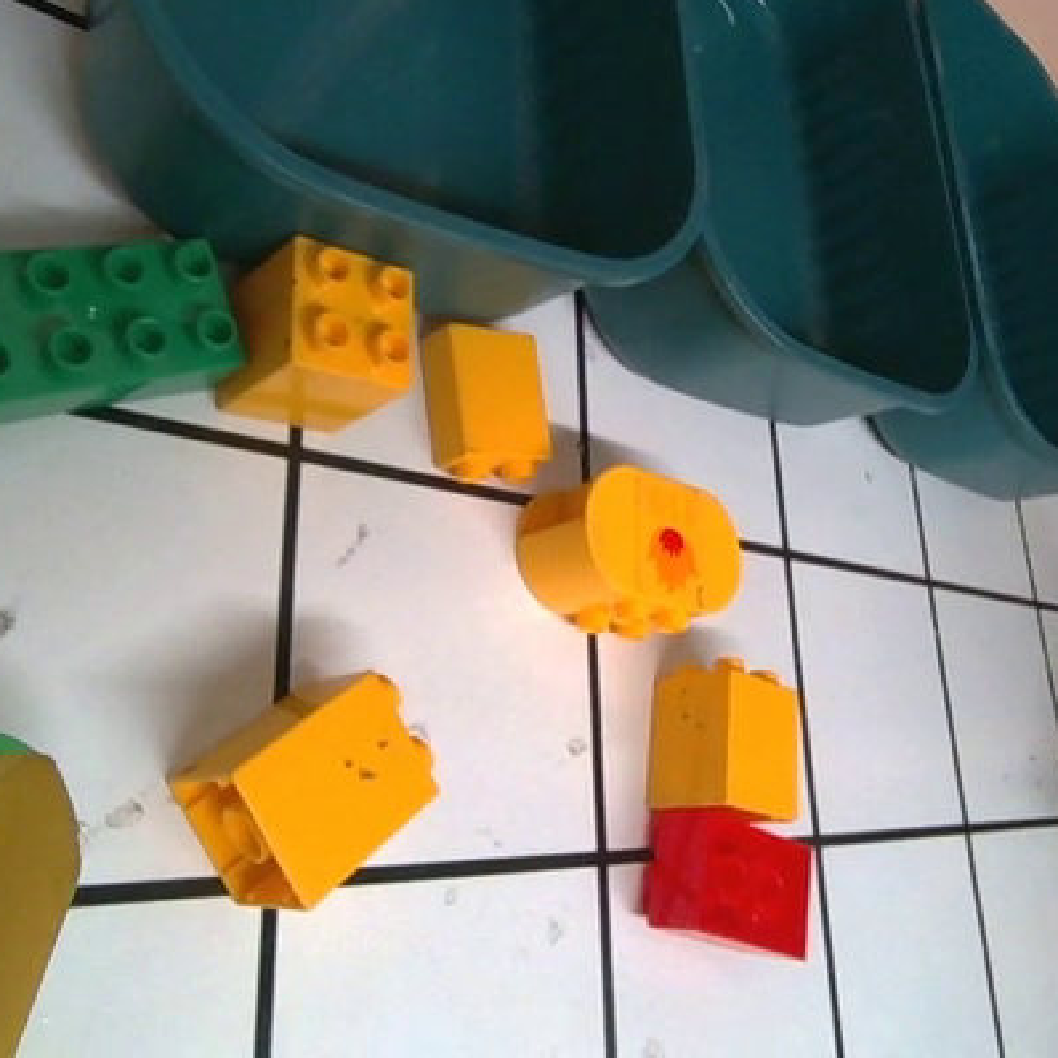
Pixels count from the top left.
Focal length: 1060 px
Input: With image rows numbered from the top starting at zero, is the row number of the yellow brick at (304, 785) larger than that of the long green brick at (59, 328)?
Output: Yes.
Input: Reading the photo row by row from the bottom, which of the long green brick at (59, 328) or the yellow brick at (304, 785) would you reach first?
Output: The yellow brick.
Input: Suppose someone mistakenly exchanged the positions of the long green brick at (59, 328) and the red brick at (735, 881). Would the long green brick at (59, 328) end up on the left or right of the red brick at (735, 881) from this camera's view?
Output: Right.
Input: Looking at a see-through print of this image from behind, is the yellow brick at (304, 785) to the left or right of the long green brick at (59, 328)?
Output: Left.
Input: Would a robot be mistaken if it reported that the red brick at (735, 881) appears left of the yellow brick at (304, 785) in the camera image?
Output: Yes.
